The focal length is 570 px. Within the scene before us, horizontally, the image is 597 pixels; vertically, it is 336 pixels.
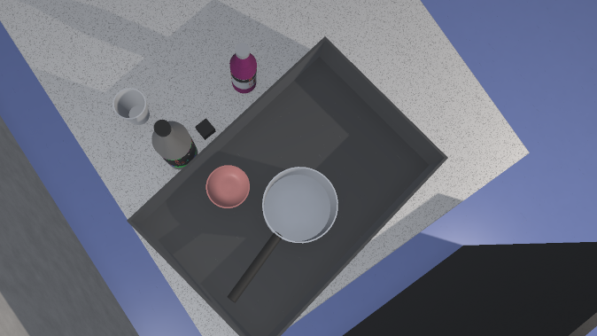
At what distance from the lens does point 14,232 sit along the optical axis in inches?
65.63

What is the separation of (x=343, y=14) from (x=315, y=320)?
1.29 meters

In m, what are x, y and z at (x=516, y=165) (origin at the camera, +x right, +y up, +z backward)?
(0.941, 0.011, -2.429)

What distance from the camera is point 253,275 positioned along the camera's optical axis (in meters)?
1.24

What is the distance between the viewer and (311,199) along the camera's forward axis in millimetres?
1376

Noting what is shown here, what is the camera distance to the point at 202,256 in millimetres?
1342

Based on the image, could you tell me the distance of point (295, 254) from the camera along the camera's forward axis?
1.36 m

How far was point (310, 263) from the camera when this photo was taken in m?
1.36

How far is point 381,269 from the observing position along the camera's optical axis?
2.32 meters

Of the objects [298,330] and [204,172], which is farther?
[298,330]

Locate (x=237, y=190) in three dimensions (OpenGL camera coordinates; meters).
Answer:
(-0.143, -0.052, -1.366)

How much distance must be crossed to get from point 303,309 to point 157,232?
0.39 meters

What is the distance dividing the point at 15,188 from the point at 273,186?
1.02m

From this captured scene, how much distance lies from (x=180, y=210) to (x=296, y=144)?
1.035 feet

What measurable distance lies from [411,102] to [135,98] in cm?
67.0

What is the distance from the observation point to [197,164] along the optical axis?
51.33 inches

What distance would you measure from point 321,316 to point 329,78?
1.18 m

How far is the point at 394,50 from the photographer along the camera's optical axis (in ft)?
4.77

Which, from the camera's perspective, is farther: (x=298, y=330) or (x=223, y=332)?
(x=298, y=330)

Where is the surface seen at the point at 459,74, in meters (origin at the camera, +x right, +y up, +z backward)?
(0.416, 0.241, -1.458)
